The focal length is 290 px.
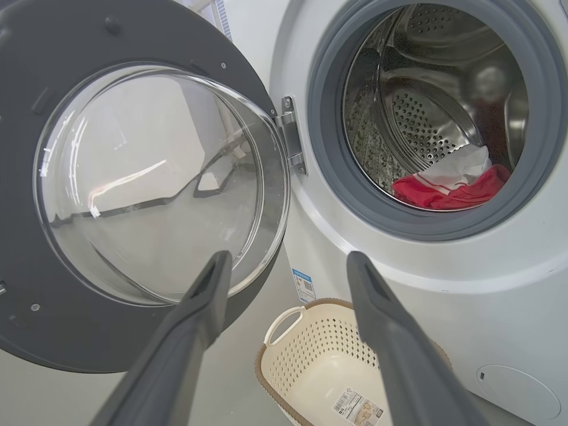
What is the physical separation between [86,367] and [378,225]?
412 mm

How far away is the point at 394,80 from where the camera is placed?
578mm

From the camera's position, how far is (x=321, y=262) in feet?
1.898

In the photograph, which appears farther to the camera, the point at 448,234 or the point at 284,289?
the point at 284,289

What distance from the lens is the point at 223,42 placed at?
1.194 feet

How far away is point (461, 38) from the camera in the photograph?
1.564ft

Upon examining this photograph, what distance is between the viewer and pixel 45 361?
247 mm

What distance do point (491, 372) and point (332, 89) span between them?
18.53 inches

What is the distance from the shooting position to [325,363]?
58.2 centimetres

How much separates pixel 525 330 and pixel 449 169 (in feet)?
0.830

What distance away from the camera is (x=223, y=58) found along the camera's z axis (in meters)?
0.371

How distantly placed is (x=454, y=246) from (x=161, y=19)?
44.7 centimetres

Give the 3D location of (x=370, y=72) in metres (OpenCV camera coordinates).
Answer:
(0.171, -0.279, 0.566)

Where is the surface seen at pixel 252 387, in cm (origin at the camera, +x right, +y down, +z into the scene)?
(-6.3, 34.9, 56.6)

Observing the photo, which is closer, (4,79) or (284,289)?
(4,79)

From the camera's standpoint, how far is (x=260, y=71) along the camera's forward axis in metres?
0.451

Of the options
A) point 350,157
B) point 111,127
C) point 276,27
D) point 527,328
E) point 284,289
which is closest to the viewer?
point 111,127

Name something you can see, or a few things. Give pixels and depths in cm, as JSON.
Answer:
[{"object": "bare basket", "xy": [281, 320], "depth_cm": 52.0}, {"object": "clothes", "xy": [452, 189], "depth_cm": 45.1}, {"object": "grey seal", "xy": [328, 178], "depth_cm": 47.9}]
